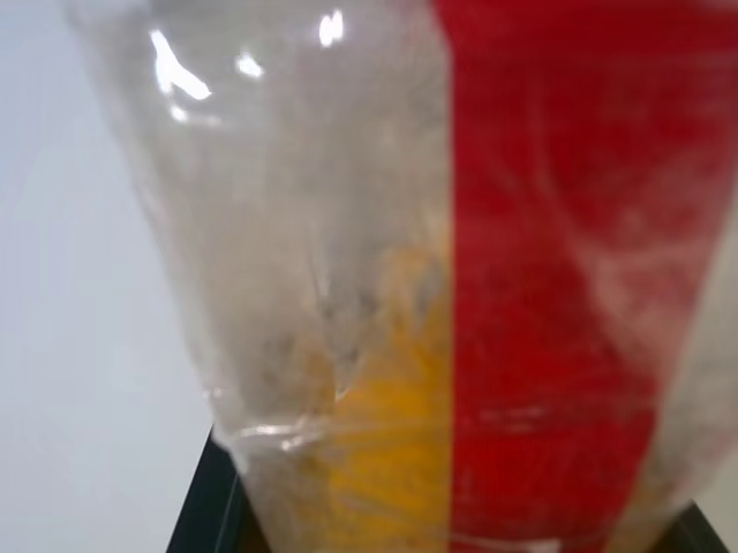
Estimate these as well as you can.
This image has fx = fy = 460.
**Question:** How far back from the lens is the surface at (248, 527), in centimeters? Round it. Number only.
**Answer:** 6

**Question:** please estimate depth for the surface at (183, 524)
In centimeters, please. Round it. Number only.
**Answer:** 6

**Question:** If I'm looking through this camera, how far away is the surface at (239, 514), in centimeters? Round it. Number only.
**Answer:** 6

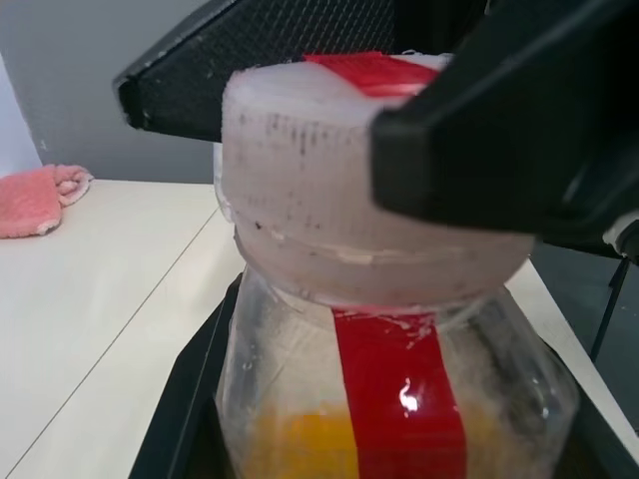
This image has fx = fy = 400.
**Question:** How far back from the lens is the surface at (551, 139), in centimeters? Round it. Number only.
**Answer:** 4

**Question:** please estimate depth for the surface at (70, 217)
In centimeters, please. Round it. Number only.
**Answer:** 54

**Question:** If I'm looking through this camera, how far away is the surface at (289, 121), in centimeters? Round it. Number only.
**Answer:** 5

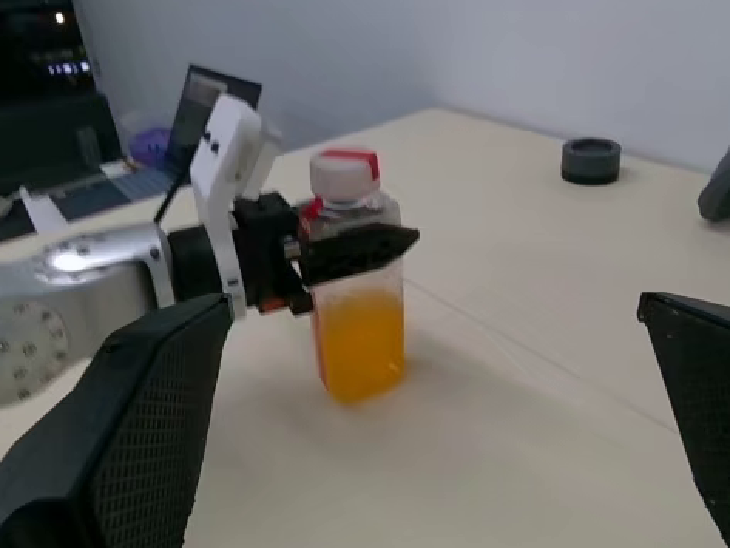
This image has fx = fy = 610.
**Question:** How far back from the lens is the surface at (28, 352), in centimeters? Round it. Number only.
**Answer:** 27

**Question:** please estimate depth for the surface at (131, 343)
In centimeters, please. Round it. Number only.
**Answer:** 8

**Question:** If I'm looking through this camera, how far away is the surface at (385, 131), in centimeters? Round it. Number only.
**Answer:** 85

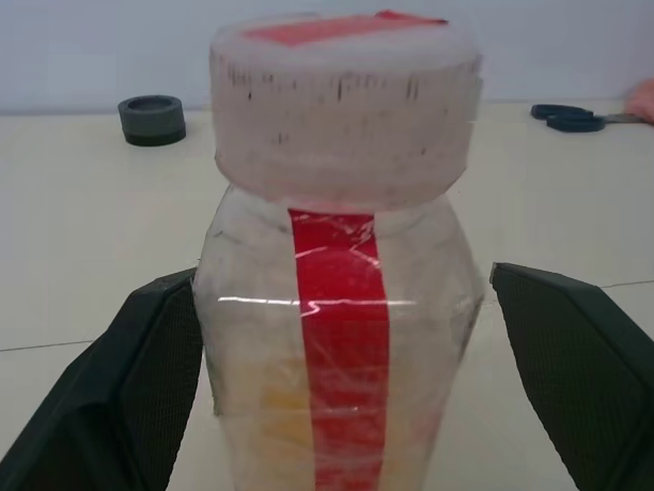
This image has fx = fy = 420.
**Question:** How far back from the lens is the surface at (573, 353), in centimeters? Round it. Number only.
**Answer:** 7

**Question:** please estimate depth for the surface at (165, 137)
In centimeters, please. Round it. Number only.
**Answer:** 40

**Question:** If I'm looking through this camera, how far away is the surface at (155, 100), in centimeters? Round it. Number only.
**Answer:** 43

